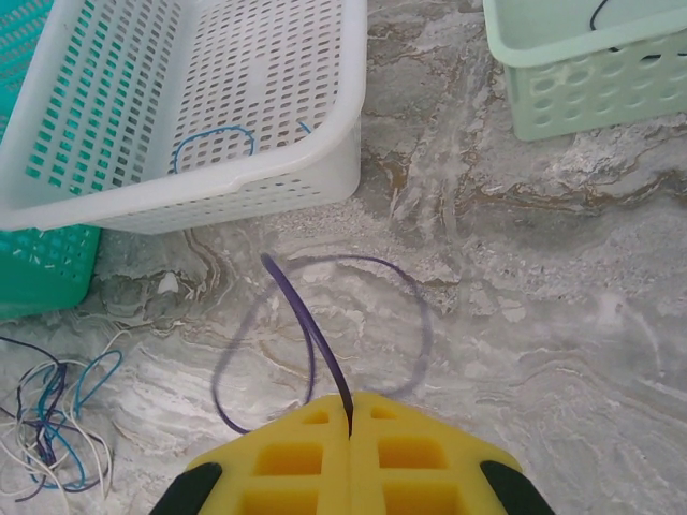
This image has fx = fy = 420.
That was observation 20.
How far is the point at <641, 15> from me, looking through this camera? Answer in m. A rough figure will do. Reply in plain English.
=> The depth of the point at <641, 15> is 0.25 meters.
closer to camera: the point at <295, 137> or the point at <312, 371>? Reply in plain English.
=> The nearer to the camera, of the point at <295, 137> and the point at <312, 371>, is the point at <312, 371>.
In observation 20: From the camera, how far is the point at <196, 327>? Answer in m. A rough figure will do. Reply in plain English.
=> Looking through the camera, the point at <196, 327> is about 0.31 meters away.
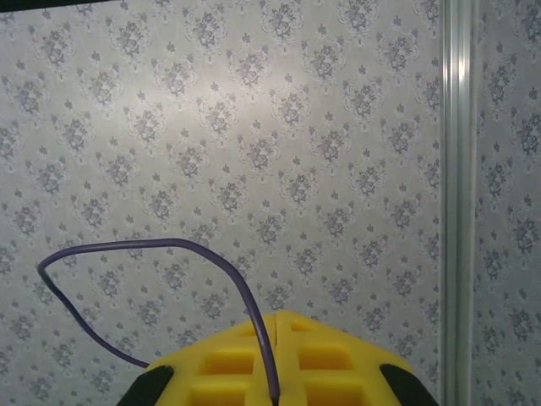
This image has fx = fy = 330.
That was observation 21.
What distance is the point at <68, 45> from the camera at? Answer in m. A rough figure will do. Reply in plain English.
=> The z-distance from the camera to the point at <68, 45> is 0.50 meters.
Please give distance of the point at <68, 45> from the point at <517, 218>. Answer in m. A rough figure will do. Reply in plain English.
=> The 3D distance between the point at <68, 45> and the point at <517, 218> comes to 0.69 meters.
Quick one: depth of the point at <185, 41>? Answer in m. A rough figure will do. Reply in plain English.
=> The distance between the lens and the point at <185, 41> is 0.50 meters.
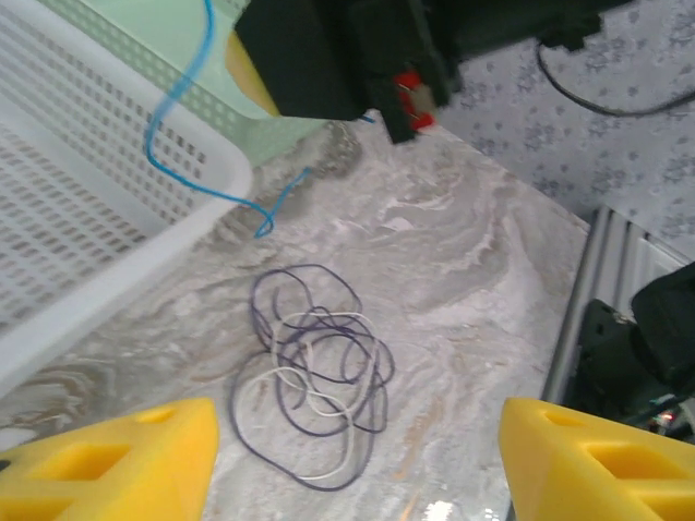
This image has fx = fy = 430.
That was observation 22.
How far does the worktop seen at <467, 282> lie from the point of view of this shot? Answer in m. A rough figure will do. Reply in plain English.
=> The estimated depth of the worktop seen at <467, 282> from the camera is 0.44 meters.
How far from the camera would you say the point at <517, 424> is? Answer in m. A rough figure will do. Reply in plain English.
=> The camera is separated from the point at <517, 424> by 0.08 meters.
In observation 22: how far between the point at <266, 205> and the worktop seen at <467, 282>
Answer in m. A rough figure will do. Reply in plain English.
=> From the point at <266, 205> to the worktop seen at <467, 282> it is 0.22 meters.
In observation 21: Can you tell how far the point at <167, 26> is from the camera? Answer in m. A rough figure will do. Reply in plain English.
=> The depth of the point at <167, 26> is 0.49 meters.
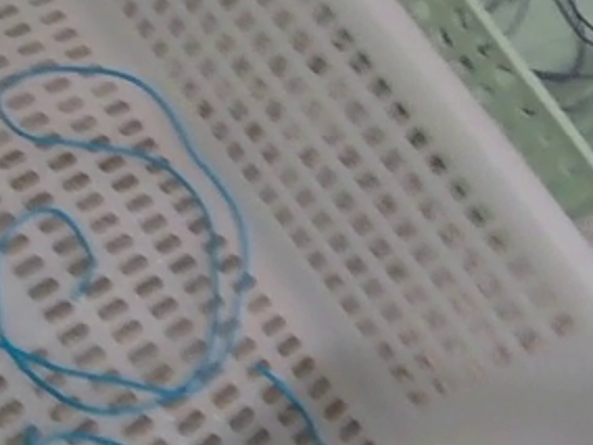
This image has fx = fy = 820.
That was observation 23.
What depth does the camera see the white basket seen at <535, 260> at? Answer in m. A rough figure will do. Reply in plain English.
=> The z-distance from the camera to the white basket seen at <535, 260> is 0.26 meters.
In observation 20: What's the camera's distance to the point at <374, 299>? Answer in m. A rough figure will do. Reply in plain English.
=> In camera coordinates, the point at <374, 299> has a depth of 0.26 meters.
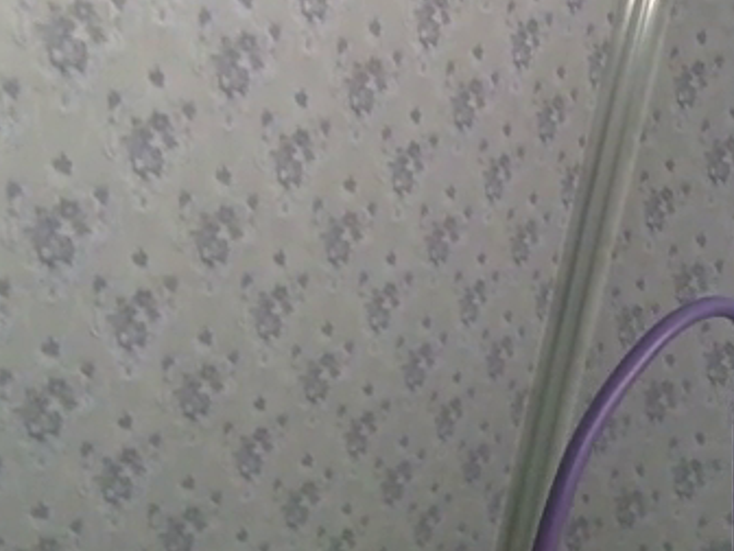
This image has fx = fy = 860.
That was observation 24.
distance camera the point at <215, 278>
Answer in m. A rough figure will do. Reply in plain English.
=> Seen from the camera, the point at <215, 278> lies at a depth of 0.70 meters.
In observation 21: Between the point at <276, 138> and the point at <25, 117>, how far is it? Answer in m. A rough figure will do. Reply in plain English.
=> A string stretched from the point at <25, 117> to the point at <276, 138> would measure 0.40 meters.
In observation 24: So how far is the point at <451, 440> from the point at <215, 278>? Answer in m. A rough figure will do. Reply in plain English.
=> The point at <451, 440> and the point at <215, 278> are 0.35 meters apart.
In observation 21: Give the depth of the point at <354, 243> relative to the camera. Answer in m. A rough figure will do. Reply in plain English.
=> The camera depth at the point at <354, 243> is 0.57 meters.
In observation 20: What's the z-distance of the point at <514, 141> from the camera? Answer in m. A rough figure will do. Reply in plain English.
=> The depth of the point at <514, 141> is 0.26 meters.
